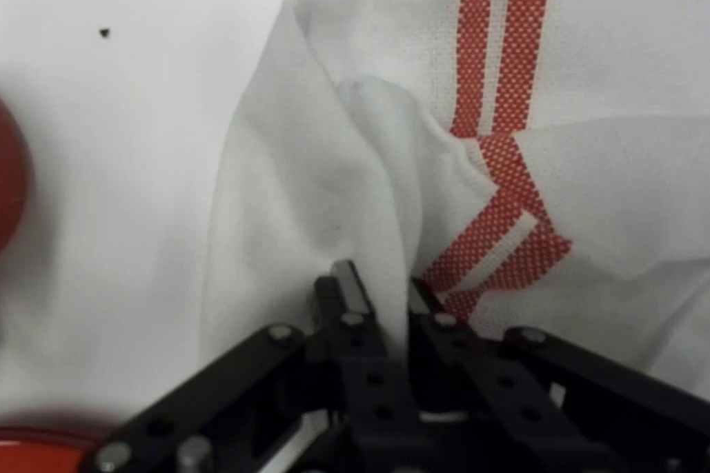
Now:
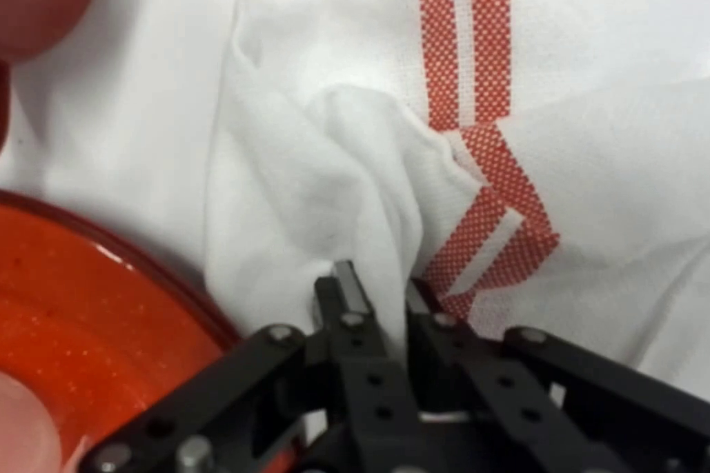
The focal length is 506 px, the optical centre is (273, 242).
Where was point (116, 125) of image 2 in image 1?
[56, 312]
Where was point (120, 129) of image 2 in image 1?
[60, 315]
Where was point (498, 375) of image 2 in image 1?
on the gripper
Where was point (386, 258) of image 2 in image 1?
moved
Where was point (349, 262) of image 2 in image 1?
moved
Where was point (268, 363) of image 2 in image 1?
on the gripper
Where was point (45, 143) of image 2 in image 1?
out of view
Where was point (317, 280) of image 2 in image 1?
moved
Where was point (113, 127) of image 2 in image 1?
[54, 314]
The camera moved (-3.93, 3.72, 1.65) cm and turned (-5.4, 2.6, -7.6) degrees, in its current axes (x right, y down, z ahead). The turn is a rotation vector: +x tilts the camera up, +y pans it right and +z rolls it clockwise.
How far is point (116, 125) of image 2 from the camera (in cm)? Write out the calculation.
Match in image 1: (56, 312)
Lens distortion: small
Without the rotation = (56, 312) rotated by (5.4, -2.6, 7.6) degrees = (25, 234)
Shift in y = 234 - 125 = 109 px
Pixels from centre = 234 - 242 = -8 px
Depth = (focal length * move down - pixels from centre * move ahead) / shift = (506 * 3.72 - (-8) * 1.65) / 109 = (1882.32 - (-13.2)) / 109 = 1895.52 / 109 = 17.4 cm
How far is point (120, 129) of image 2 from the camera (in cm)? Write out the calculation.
Match in image 1: (60, 315)
Lens distortion: small
Without the rotation = (60, 315) rotated by (5.4, -2.6, 7.6) degrees = (29, 237)
Shift in y = 237 - 129 = 108 px
Pixels from centre = 237 - 242 = -5 px
Depth = (focal length * move down - pixels from centre * move ahead) / shift = (506 * 3.72 - (-5) * 1.65) / 108 = (1882.32 - (-8.25)) / 108 = 1890.57 / 108 = 17.5 cm
